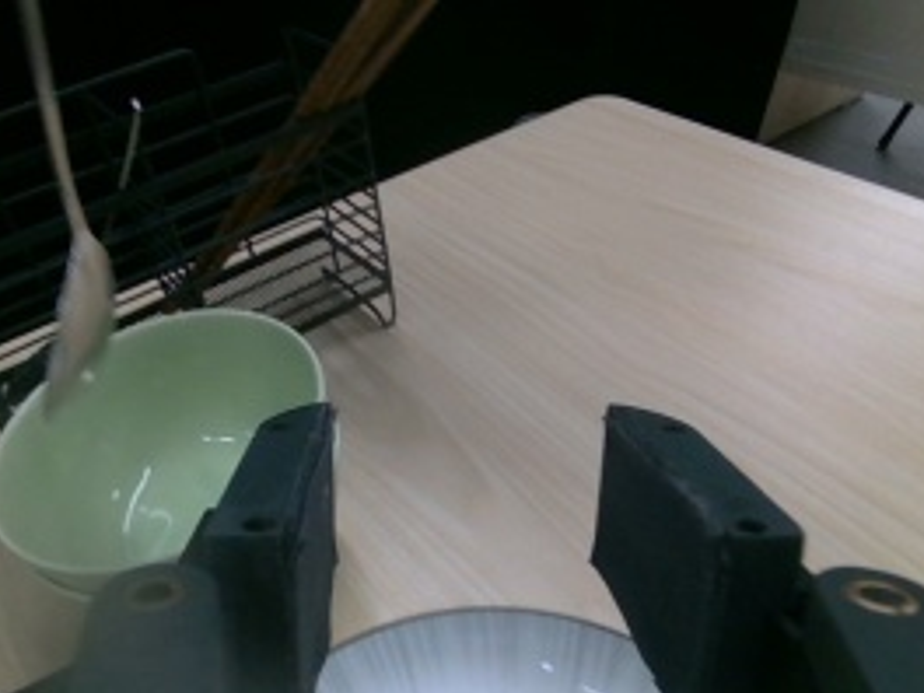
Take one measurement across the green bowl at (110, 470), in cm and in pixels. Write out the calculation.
Physical span ~ 12.0 cm
Opposite edges: (27, 560), (254, 312)
Span in the image = sqrt((254 - 27)**2 + (560 - 312)**2) = 336 px
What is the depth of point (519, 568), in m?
0.301
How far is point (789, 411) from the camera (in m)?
0.344
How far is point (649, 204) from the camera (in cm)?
48.9
